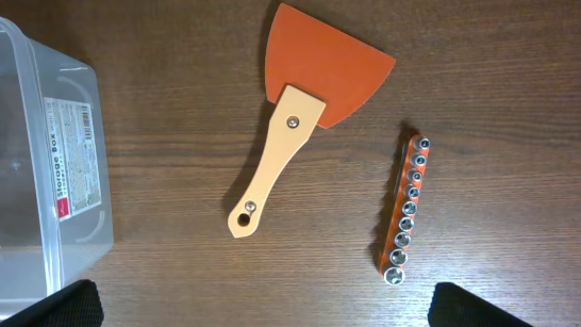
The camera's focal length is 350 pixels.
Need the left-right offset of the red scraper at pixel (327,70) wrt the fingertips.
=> Right 1.9in.
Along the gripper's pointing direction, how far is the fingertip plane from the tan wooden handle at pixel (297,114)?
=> Around 7.6in.
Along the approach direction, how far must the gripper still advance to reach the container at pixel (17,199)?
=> Around 8.0in.
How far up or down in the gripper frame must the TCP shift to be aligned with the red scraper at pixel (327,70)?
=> Up 1.2in.
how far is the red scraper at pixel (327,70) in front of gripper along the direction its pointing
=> Around 8.1in.
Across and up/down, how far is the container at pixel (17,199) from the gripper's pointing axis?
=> Left 8.9in / down 3.3in.
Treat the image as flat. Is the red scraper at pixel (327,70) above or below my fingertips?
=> Above.
